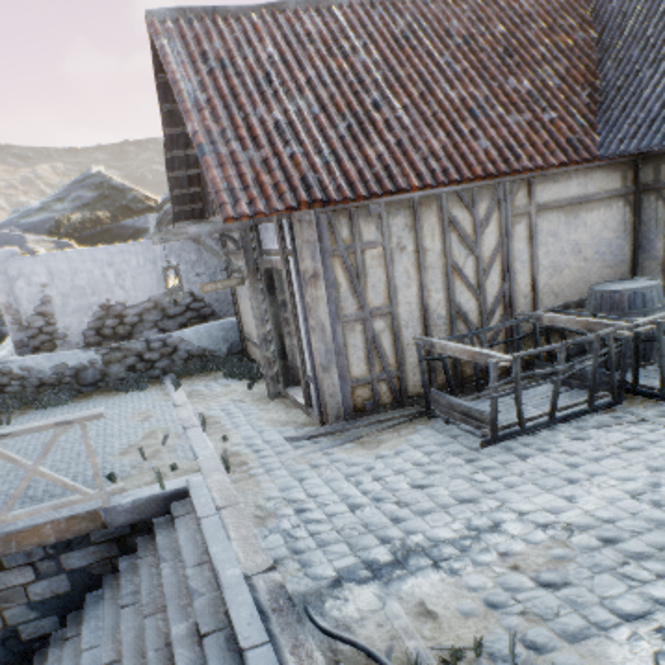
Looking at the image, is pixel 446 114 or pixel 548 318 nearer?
pixel 548 318

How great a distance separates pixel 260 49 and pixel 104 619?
8133 millimetres

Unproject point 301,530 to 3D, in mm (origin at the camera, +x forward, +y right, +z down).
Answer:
(5512, -302, 1919)

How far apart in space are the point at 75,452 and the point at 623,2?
36.6 ft

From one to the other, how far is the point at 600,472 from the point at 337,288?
386 centimetres

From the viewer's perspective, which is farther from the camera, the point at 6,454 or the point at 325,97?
the point at 325,97

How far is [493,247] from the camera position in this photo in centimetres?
868

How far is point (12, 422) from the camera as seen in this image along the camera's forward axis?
11193 mm

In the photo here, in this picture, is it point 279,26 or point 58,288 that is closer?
point 279,26

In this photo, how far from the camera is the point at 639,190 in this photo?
937cm

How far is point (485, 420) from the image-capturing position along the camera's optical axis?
6.92 m

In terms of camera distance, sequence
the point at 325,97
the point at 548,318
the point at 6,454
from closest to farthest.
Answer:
the point at 6,454 < the point at 548,318 < the point at 325,97

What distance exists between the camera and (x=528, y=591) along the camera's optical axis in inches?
165

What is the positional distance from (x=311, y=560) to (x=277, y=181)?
4.68 meters

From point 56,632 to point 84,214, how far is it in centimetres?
2376

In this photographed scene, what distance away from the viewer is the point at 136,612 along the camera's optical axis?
5.71m

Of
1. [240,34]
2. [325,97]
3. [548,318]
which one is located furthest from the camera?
[240,34]

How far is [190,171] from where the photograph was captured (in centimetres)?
1175

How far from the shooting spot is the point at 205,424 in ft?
28.5

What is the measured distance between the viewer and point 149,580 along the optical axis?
5935 millimetres

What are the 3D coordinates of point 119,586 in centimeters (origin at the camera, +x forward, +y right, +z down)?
(657, -252, 300)

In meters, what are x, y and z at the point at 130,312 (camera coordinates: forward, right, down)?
(13.25, -4.52, -0.38)

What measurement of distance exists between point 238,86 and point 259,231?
2.01m
